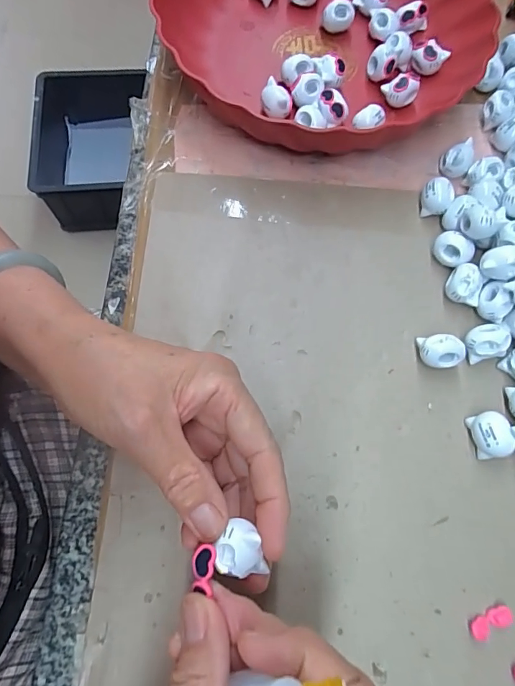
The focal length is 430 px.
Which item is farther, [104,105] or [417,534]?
[104,105]

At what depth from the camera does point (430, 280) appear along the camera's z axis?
29.2 centimetres

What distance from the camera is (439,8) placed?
0.357 m

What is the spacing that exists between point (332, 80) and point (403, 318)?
0.193 m

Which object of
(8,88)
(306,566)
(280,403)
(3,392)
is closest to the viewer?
(306,566)

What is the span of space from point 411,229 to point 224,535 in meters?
0.244

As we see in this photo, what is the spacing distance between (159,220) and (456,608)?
11.50 inches

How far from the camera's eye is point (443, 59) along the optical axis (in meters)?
0.338

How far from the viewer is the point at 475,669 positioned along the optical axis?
0.708 ft

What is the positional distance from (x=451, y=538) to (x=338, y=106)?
29.4cm

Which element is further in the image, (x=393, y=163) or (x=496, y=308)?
(x=393, y=163)

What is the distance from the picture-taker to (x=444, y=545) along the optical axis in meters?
0.234

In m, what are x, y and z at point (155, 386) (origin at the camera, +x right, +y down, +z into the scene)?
(-0.044, 0.019, 0.183)

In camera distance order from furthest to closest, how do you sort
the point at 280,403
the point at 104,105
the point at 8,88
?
the point at 8,88 → the point at 104,105 → the point at 280,403

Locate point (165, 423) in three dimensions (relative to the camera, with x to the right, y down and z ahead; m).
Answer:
(-0.038, 0.034, 0.178)

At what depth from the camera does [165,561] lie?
0.227 metres

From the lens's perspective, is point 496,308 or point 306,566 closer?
point 306,566

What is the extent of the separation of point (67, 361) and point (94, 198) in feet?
3.181

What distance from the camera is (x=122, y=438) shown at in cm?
17.5

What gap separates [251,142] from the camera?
12.53 inches

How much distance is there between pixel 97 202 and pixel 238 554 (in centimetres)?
104.3

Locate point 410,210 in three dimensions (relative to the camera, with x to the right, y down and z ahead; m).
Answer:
(0.112, -0.097, 0.311)

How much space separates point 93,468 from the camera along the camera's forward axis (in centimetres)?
24.9
